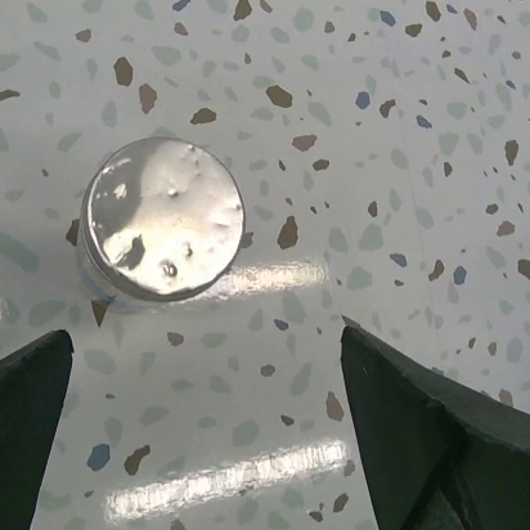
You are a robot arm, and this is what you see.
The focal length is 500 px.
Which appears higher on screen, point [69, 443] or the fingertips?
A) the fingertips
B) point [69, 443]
A)
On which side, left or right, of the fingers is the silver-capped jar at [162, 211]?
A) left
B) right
A)
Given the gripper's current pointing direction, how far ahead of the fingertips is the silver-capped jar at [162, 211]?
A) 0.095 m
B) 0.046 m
B)
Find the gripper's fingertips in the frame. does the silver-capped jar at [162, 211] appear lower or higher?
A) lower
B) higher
B)
